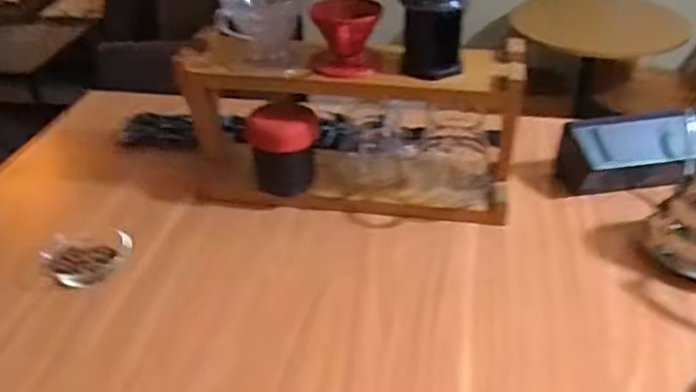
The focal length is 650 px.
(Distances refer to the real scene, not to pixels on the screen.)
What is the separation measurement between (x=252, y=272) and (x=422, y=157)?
0.28 m

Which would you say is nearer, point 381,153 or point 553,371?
point 553,371

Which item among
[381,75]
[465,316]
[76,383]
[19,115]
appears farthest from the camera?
[19,115]

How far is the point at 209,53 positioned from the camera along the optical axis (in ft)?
2.77

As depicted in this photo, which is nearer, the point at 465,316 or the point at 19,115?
the point at 465,316

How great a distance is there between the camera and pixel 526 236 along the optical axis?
827 mm

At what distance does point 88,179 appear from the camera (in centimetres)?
98.0

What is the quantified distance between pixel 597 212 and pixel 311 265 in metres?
0.40

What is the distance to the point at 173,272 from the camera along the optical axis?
0.79 metres

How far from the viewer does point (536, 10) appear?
7.877 ft

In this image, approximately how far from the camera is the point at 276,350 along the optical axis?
0.69m

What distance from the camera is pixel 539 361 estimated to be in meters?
0.67

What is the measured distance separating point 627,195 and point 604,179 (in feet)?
0.19

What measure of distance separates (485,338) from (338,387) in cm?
17.0

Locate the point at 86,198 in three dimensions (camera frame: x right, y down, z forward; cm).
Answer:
(-37.8, 0.4, 93.5)

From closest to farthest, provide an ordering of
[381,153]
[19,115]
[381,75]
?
[381,75]
[381,153]
[19,115]

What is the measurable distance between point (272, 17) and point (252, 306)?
1.185 ft

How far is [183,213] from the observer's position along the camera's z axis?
0.89 meters

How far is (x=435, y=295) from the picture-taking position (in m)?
0.75

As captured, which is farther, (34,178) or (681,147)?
(34,178)

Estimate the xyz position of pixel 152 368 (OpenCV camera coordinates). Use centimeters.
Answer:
(-20.3, 17.9, 67.1)

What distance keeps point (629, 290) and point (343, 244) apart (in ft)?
1.13

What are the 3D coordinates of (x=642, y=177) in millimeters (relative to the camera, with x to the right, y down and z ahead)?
(403, -26, 885)
